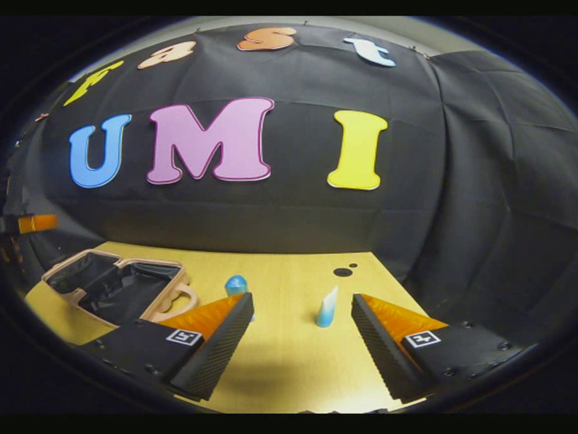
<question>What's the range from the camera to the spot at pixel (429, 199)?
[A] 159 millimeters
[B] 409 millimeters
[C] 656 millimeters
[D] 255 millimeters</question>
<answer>[C] 656 millimeters</answer>
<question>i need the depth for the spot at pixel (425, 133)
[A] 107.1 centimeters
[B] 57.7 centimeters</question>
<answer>[B] 57.7 centimeters</answer>
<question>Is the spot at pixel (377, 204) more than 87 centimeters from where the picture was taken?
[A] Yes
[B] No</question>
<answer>[B] No</answer>
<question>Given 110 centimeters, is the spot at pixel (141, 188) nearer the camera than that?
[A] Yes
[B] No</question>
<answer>[A] Yes</answer>
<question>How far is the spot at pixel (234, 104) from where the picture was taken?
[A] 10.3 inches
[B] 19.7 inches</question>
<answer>[B] 19.7 inches</answer>
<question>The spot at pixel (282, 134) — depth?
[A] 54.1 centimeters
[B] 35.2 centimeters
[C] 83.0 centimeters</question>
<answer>[A] 54.1 centimeters</answer>
